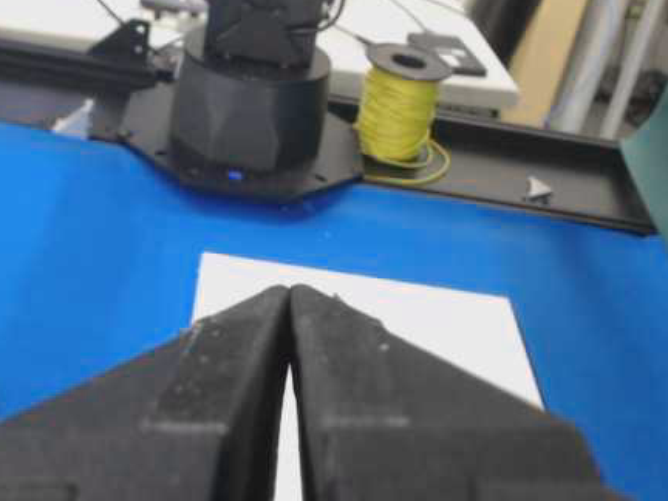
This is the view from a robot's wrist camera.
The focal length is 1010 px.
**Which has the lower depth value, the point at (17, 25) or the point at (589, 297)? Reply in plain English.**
The point at (589, 297) is closer to the camera.

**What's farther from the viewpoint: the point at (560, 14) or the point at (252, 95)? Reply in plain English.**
The point at (560, 14).

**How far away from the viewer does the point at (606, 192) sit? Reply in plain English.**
92.3 centimeters, roughly.

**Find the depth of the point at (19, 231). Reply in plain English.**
Maybe 71.7 centimeters.

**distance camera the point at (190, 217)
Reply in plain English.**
The camera is 77.4 centimeters from the point at (190, 217).

